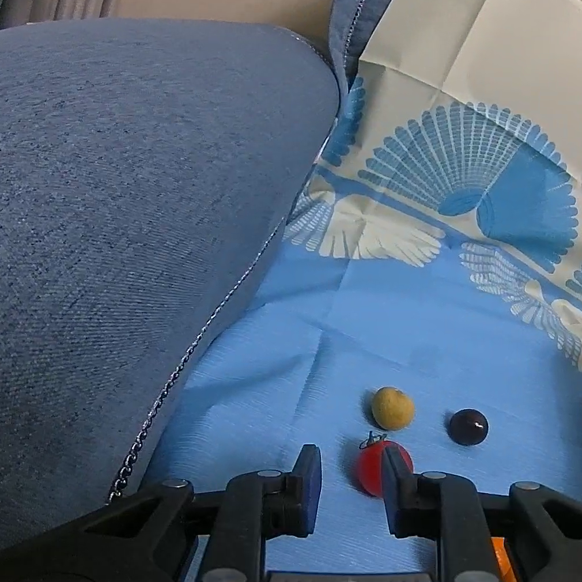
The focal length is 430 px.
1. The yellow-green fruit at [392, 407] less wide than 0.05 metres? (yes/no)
yes
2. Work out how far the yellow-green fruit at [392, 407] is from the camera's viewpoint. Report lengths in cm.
26 centimetres
